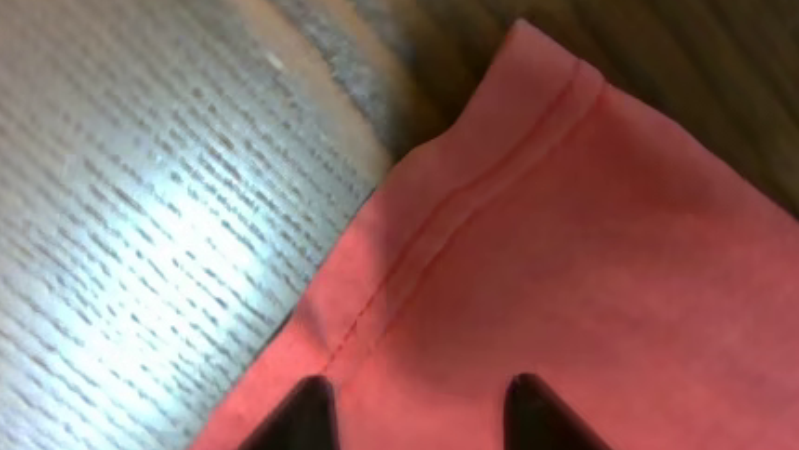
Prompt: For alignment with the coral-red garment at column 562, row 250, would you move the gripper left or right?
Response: right

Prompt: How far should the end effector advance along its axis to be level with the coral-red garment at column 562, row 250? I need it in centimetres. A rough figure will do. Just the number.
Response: 4

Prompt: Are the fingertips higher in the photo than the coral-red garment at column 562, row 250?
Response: no

